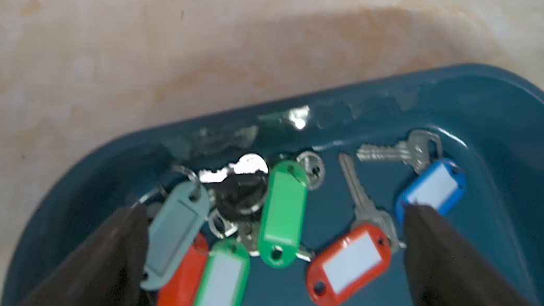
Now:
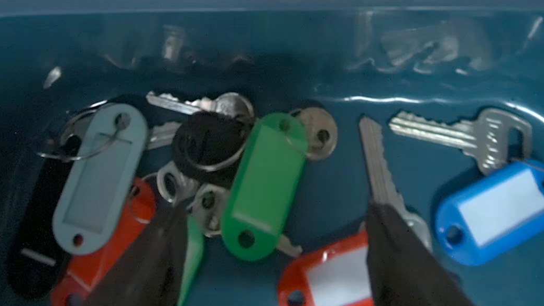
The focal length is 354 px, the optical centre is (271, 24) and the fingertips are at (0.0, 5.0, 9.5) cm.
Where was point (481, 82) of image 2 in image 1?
[407, 117]
